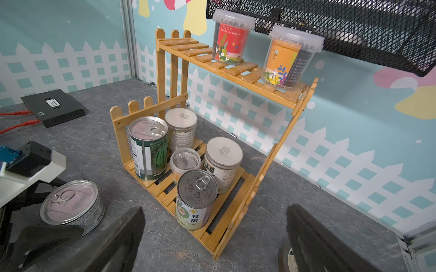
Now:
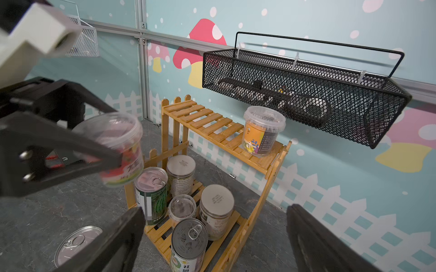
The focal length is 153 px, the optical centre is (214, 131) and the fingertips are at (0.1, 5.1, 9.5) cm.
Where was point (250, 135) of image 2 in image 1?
[277, 60]
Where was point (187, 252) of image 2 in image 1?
[196, 201]
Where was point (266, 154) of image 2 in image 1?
[292, 87]
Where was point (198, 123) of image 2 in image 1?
[205, 57]
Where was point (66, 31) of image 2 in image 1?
out of view
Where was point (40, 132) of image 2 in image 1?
out of view
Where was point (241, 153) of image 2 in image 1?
[263, 86]
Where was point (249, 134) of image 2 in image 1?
[276, 59]
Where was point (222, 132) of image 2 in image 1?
[235, 67]
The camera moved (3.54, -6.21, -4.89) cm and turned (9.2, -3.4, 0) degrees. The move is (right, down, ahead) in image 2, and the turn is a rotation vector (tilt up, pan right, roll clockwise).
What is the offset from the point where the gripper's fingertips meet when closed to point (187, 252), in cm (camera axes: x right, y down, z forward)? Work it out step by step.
Same point in image 1: (196, 201)
Lens distortion: small, but non-square pixels can throw off triangulation
Depth by eye ≈ 29.2 cm
Right of the camera ≈ -5.1 cm
Down from the camera ≈ 21.6 cm
Offset = (right, down, depth) − fingertips = (-5.1, 21.6, 29.2) − (0.1, 5.1, 9.5) = (-5.2, 16.5, 19.7) cm
Would the fingertips close on that exact spot? no
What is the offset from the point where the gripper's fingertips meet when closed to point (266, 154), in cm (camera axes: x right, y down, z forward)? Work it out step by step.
Same point in image 1: (292, 87)
Lens distortion: small, but non-square pixels can throw off triangulation
Depth by eye ≈ 27.3 cm
Right of the camera ≈ 9.2 cm
Down from the camera ≈ 3.7 cm
Offset = (right, down, depth) − fingertips = (9.2, 3.7, 27.3) − (0.1, 5.1, 9.5) = (9.1, -1.4, 17.8) cm
Would the fingertips close on that exact spot? no
